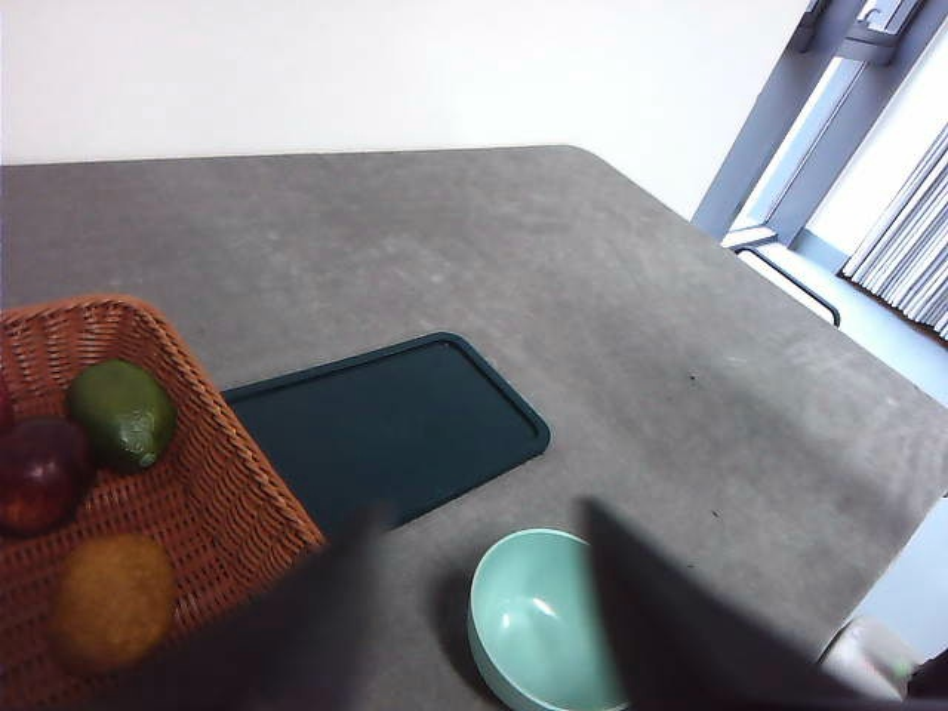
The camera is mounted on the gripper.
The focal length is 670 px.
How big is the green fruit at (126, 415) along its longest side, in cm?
7.4 cm

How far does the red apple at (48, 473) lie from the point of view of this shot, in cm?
36.6 cm

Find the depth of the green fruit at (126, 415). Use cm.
41.2 cm

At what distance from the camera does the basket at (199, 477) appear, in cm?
43.5 cm

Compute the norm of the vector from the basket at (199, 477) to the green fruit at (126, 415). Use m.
0.059 m

